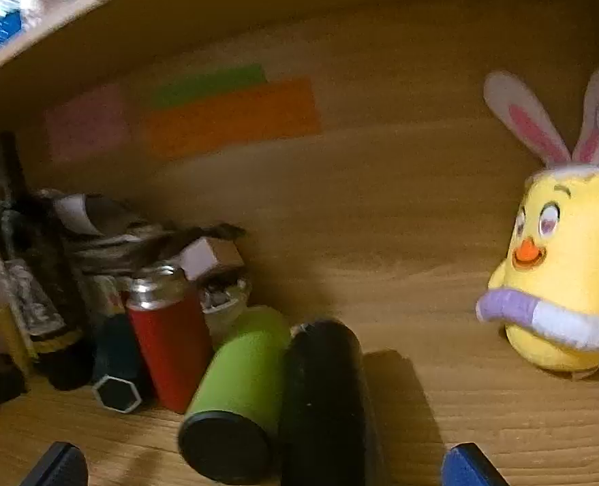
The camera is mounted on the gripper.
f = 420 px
| the plush chick distance from lens | 26.9 centimeters |
| red cup position in the image | (170, 348) |
| the spot at pixel (305, 96) depth (from camera) | 44.0 centimeters |
| more distant: the spot at pixel (45, 260) or the green cup at (238, 396) | The spot at pixel (45, 260) |
| the spot at pixel (16, 68) compared to the spot at pixel (330, 151), nearer | The spot at pixel (16, 68) |
